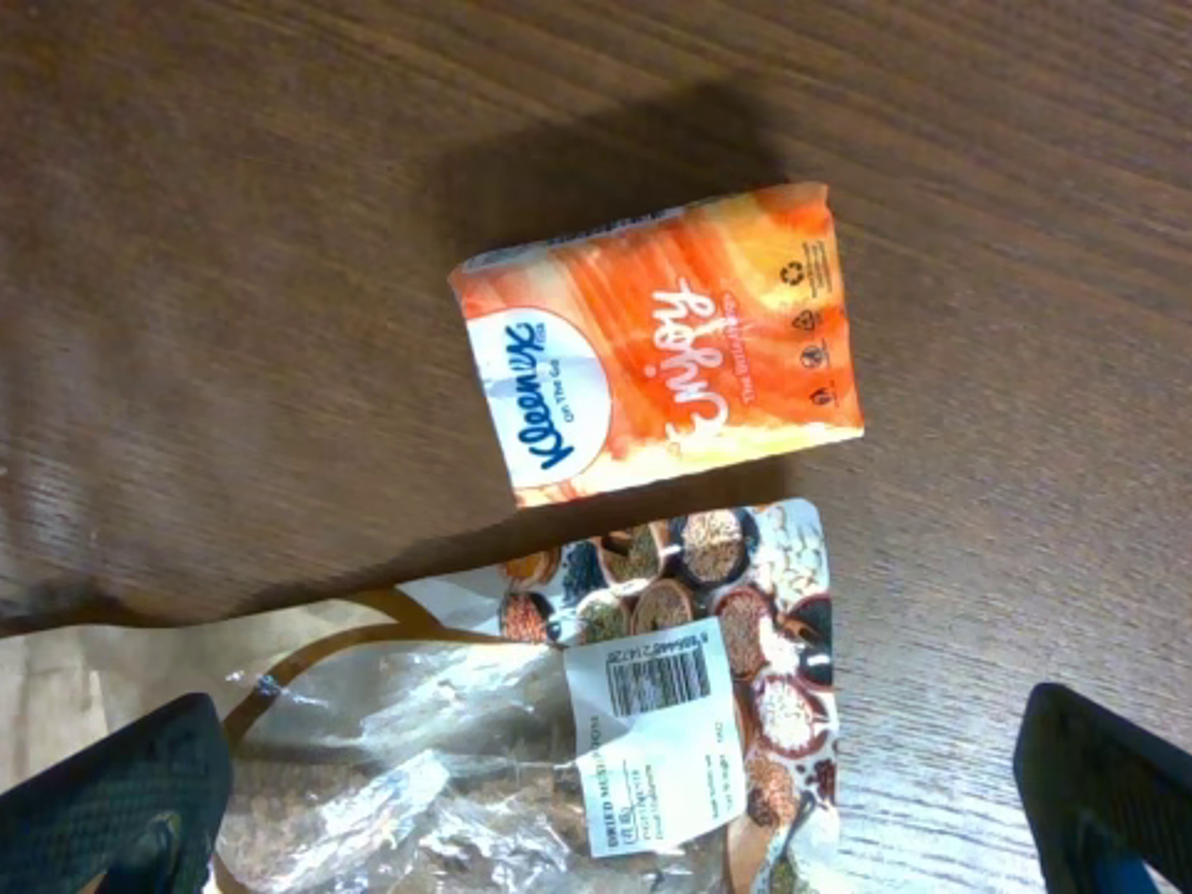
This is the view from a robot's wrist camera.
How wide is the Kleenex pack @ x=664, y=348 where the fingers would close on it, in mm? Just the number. 51
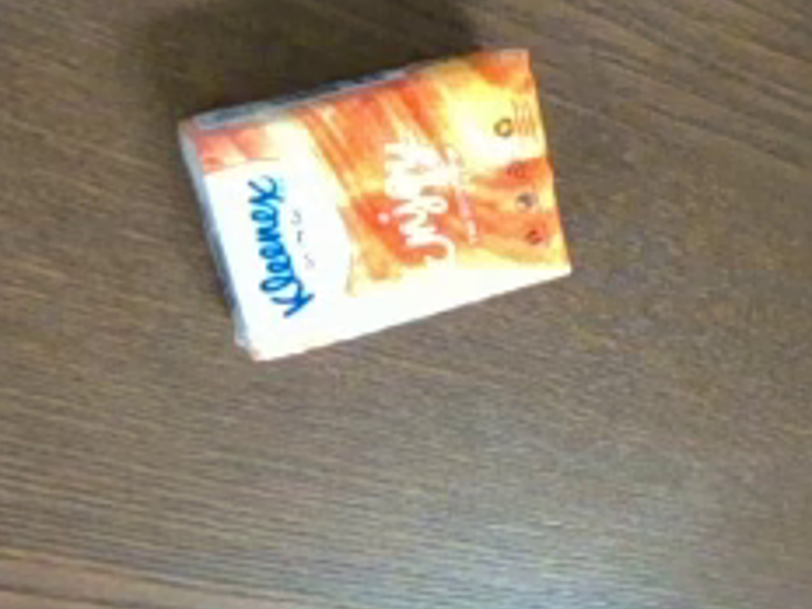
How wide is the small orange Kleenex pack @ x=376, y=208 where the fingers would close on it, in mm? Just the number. 51
